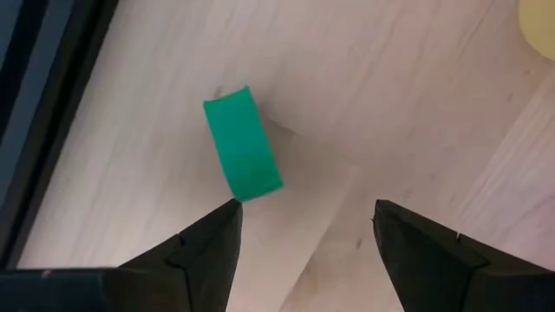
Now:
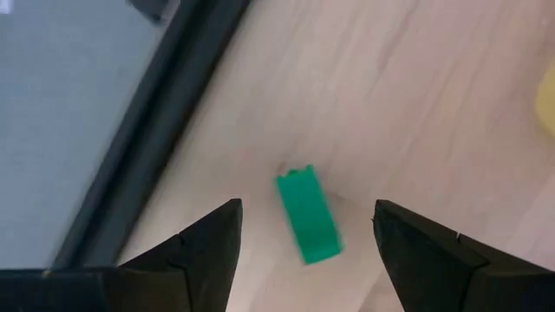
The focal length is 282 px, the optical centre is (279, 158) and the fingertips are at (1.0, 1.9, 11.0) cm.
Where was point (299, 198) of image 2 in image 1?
[233, 128]
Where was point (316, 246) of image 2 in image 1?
[250, 182]
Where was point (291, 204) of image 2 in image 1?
[222, 135]
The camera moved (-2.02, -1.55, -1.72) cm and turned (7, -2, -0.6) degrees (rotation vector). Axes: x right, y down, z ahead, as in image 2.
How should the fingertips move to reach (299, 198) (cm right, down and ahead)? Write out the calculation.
Same point in image 1: (233, 128)
Lens distortion: small
Without the rotation = (233, 128) rotated by (-7, 2, 0.6) degrees = (243, 162)
Disparity in x = 243 − 299 = -56 px
Pixels from centre = 243 − 279 = -36 px
Depth = (focal length × move right − pixels from centre × move ahead) ÷ disparity = (282 × (-2.02) − (-36) × (-1.72)) ÷ (-56) = (-569.64 − 61.92) ÷ (-56) = -631.56 ÷ (-56) = 11.3 cm
Right of the camera = (x − centre x) × depth ÷ focal length = (299 − 279) × 11.3 ÷ 282 = 0.8 cm
Down from the camera = (y − centre y) × depth ÷ focal length = (198 − 158) × 11.3 ÷ 282 = 1.6 cm
From the fingertips = (right, down, depth) − fingertips = (0.8, 1.6, 11.3) − (1.0, 1.9, 11.0) = (-0.2, -0.3, 0.3) cm
Would closing now pinch that exact spot? yes
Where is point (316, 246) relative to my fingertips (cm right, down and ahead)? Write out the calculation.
Same point in image 1: (250, 182)
Lens distortion: small
Without the rotation = (250, 182) rotated by (-7, 2, 0.6) degrees = (259, 217)
Disparity in x = 259 − 316 = -57 px
Pixels from centre = 259 − 279 = -20 px
Depth = (focal length × move right − pixels from centre × move ahead) ÷ disparity = (282 × (-2.02) − (-20) × (-1.72)) ÷ (-57) = (-569.64 − 34.4) ÷ (-57) = -604.04 ÷ (-57) = 10.6 cm
Right of the camera = (x − centre x) × depth ÷ focal length = (316 − 279) × 10.6 ÷ 282 = 1.4 cm
Down from the camera = (y − centre y) × depth ÷ focal length = (246 − 158) × 10.6 ÷ 282 = 3.3 cm
From the fingertips = (right, down, depth) − fingertips = (1.4, 3.3, 10.6) − (1.0, 1.9, 11.0) = (0.4, 1.4, -0.4) cm
Would closing now pinch that exact spot? maybe
